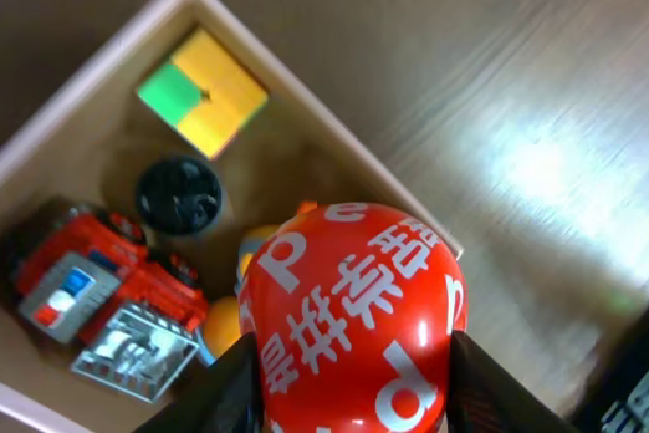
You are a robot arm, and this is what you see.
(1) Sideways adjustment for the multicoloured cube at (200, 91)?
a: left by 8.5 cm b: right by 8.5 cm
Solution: a: left by 8.5 cm
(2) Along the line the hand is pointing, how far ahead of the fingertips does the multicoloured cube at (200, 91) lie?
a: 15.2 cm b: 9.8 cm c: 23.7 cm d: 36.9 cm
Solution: a: 15.2 cm
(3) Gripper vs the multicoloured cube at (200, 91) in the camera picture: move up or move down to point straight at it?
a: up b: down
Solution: a: up
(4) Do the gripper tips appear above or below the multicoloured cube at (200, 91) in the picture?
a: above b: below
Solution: b: below
